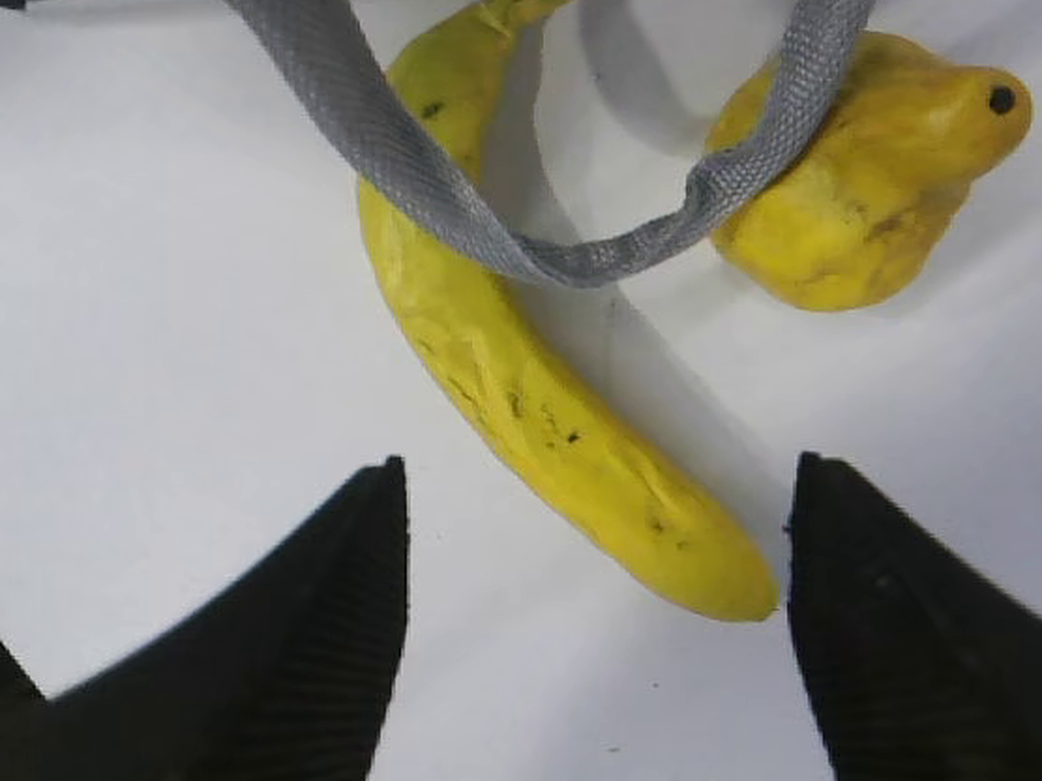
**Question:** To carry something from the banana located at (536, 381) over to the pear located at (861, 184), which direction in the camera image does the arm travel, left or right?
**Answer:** right

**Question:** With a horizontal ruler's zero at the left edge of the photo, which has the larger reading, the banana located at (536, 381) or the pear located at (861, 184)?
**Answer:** the pear

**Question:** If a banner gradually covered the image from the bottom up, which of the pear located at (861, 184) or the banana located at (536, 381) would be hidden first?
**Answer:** the banana

